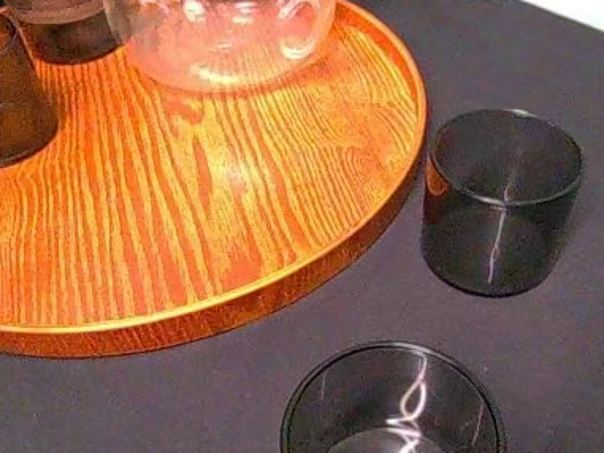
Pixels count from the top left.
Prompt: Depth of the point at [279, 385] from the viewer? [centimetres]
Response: Depth: 25.5 cm.

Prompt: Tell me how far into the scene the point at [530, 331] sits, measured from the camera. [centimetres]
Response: Its depth is about 26.2 cm.

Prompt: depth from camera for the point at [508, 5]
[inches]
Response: Approximately 18.2 in.

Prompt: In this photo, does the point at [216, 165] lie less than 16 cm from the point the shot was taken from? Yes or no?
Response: no

